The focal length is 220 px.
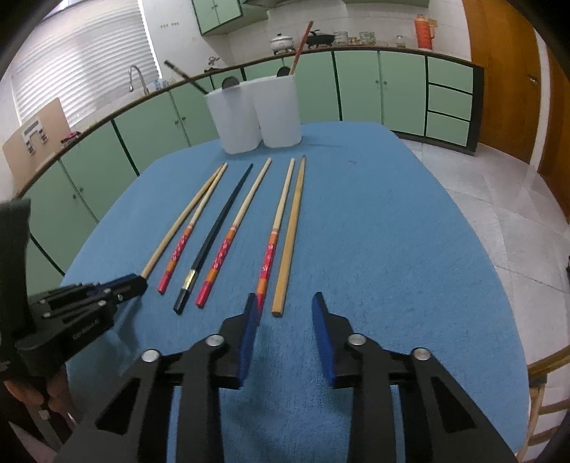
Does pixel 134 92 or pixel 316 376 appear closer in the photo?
pixel 316 376

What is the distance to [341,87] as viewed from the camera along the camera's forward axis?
1429mm

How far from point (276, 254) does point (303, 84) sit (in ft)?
6.475

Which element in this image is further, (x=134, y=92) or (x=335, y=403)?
(x=134, y=92)

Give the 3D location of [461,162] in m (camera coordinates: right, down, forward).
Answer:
(1.311, -0.597, 1.147)

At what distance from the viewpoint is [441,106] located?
1.085 meters

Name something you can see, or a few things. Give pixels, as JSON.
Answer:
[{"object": "tiled floor", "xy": [498, 199]}]

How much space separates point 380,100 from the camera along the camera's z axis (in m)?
1.343

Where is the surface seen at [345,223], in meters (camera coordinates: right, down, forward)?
(0.055, -0.017, 0.195)

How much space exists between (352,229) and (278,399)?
14.7 cm

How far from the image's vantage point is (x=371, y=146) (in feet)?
0.995

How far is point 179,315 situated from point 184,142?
170.4 cm

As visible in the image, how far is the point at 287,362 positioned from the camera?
0.120 m

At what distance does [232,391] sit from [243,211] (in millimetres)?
175

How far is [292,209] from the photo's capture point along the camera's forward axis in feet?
0.706

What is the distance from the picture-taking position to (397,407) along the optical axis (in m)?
0.084

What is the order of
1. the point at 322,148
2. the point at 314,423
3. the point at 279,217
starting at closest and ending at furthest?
the point at 314,423
the point at 279,217
the point at 322,148

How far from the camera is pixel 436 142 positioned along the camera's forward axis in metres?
1.325
